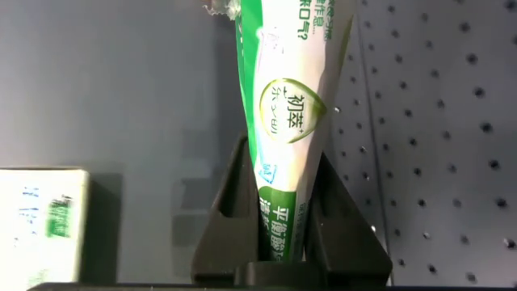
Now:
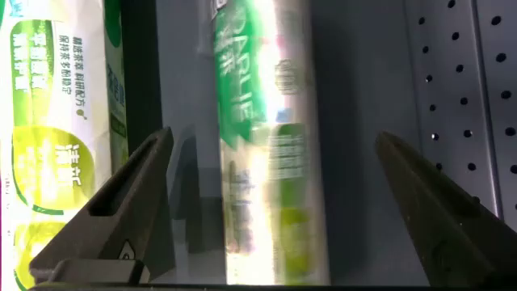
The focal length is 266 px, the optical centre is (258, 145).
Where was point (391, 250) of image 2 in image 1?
out of view
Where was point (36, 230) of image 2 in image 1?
out of view
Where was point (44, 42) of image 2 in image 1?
out of view
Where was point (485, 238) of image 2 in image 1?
on the gripper
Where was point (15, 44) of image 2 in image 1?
out of view
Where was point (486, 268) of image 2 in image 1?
on the gripper
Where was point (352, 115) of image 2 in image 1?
out of view
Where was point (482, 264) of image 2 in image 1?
on the gripper
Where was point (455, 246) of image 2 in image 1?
on the gripper
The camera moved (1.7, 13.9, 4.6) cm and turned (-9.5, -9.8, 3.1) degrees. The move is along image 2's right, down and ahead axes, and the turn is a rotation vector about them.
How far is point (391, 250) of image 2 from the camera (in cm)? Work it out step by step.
In image 1: out of view, so can't triangulate
Estimated depth ≈ 22.4 cm
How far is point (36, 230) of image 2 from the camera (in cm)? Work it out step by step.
In image 1: out of view, so can't triangulate
Estimated depth ≈ 9.8 cm
